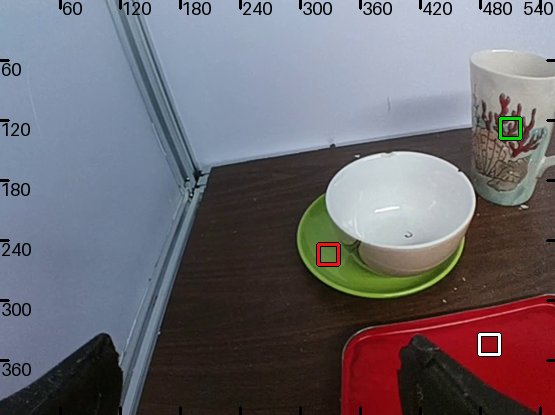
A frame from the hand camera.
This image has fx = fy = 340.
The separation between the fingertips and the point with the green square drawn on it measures 28 cm.
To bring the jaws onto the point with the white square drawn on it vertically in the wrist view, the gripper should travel 9 cm down.
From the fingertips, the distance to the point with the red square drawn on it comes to 20 cm.
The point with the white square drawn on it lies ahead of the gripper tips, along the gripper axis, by 6 cm.
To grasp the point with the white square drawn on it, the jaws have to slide right.
